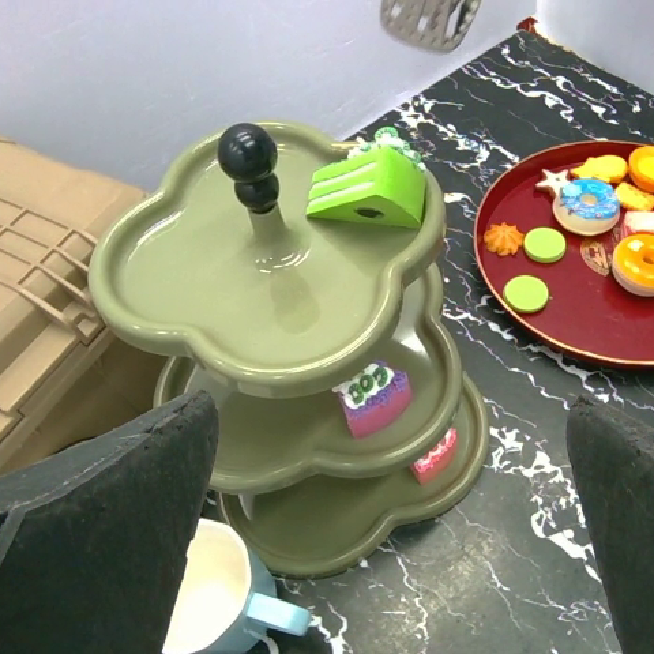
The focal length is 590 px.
Question: Suppose someone nudged the light-blue mug farther from the gripper. In the camera's view, would it shift right or left?
Answer: Left

Question: Someone who gets it wrong says the light-blue mug is on which side of the gripper in the camera view, right or left?
Answer: Right

